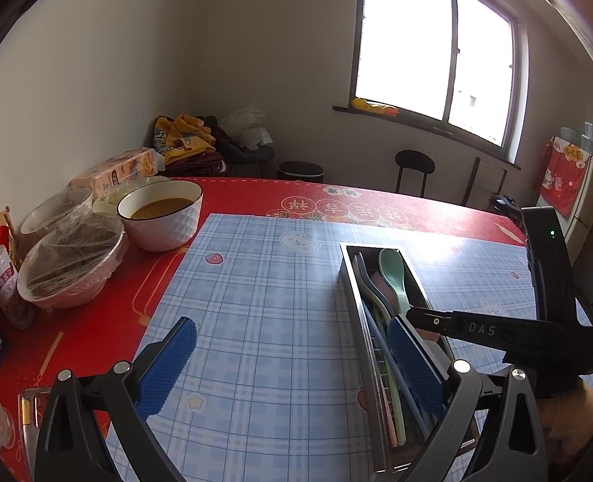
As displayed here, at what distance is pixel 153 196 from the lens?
0.38 m

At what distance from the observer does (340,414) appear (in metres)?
0.17

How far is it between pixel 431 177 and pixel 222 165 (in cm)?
122.2

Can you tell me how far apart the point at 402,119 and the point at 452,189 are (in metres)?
0.60

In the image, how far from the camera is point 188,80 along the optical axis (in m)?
0.92

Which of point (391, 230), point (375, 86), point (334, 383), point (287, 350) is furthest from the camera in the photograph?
point (375, 86)

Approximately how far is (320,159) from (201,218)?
0.97 meters

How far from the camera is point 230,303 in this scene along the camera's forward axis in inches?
10.56

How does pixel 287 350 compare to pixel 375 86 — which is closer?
pixel 287 350

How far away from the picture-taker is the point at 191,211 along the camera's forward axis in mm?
321

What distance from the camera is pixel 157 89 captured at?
69.3cm

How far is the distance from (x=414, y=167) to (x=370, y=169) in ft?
0.86

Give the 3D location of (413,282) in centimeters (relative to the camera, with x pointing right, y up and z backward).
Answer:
(14.7, -5.1, -27.2)

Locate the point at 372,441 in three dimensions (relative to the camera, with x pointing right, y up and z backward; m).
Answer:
(0.066, -0.168, -0.139)

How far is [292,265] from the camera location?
1.101 feet

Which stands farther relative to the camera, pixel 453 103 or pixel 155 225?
pixel 453 103

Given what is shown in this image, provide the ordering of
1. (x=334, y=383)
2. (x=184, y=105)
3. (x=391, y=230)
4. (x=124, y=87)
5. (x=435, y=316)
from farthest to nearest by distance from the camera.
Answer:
(x=184, y=105) > (x=124, y=87) > (x=391, y=230) > (x=334, y=383) > (x=435, y=316)

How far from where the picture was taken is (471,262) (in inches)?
14.99

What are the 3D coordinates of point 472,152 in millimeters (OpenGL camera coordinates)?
(1162, 596, -1177)

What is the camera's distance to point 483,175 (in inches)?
49.11

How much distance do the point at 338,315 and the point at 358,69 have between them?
1.35 m

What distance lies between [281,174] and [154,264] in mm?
891

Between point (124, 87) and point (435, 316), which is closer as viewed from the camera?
point (435, 316)
